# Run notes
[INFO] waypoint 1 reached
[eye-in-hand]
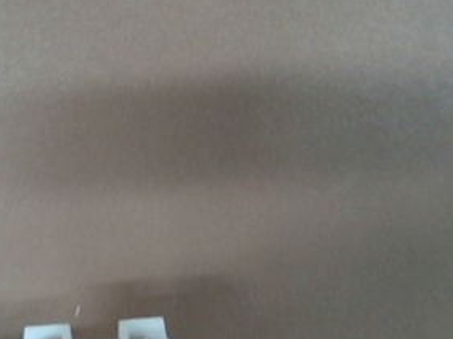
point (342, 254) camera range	7.7 inches
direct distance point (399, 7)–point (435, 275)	3.2 inches
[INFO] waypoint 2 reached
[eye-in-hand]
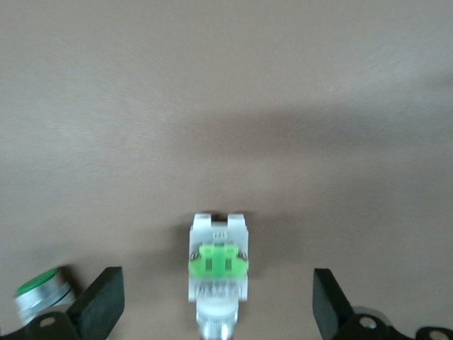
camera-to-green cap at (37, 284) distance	7.9 inches
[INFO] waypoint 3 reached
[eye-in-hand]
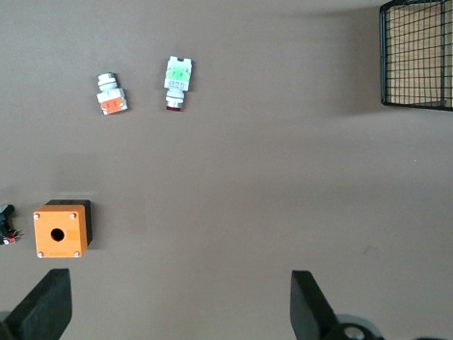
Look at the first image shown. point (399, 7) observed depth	7.6 inches
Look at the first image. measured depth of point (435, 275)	8.0 inches
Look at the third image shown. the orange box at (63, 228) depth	22.7 inches
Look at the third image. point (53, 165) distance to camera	24.1 inches
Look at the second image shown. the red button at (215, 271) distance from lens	7.7 inches
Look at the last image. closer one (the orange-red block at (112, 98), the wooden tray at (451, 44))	The wooden tray
